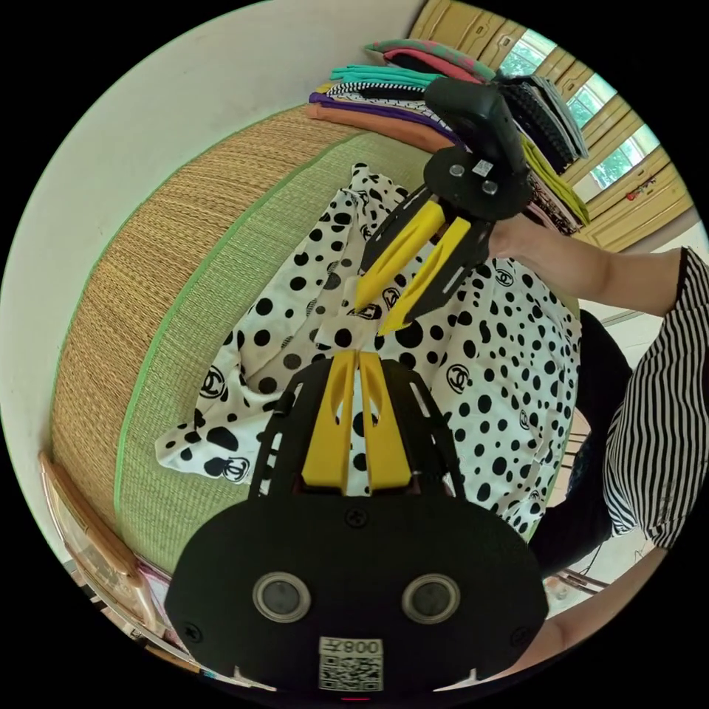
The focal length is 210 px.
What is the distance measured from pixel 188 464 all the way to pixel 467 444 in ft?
1.315

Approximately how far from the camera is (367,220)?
319 millimetres

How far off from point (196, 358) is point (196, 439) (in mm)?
115

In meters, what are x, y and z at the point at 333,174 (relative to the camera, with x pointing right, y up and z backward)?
(-0.051, 0.393, -0.336)

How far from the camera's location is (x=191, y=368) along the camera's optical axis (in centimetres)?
23.5

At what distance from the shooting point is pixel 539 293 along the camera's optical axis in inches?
15.19

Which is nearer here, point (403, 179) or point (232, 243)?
point (232, 243)

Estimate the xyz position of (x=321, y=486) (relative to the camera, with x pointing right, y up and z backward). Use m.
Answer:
(-0.012, -0.042, -0.061)

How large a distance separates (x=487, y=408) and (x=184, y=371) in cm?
48.1

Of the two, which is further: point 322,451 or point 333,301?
point 333,301

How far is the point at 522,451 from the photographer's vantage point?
308mm

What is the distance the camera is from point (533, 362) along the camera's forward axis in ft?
1.142

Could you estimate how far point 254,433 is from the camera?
0.678 feet

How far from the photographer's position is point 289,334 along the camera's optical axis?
0.270 meters

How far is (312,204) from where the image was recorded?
31.2 cm

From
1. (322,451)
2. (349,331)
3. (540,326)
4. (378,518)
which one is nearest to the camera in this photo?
(378,518)

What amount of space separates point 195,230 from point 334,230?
0.848ft

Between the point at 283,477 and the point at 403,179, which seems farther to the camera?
the point at 403,179

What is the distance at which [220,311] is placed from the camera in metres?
0.255

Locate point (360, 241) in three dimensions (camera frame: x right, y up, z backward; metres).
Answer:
(0.006, 0.197, -0.316)

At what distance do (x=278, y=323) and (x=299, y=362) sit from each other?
2.43 inches

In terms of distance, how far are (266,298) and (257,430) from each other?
0.173 m

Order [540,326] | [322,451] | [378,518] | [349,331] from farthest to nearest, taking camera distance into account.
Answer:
1. [540,326]
2. [349,331]
3. [322,451]
4. [378,518]
